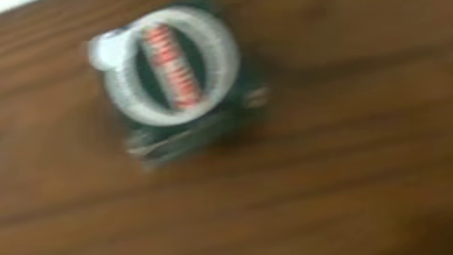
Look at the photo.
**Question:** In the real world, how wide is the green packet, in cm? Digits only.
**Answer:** 6

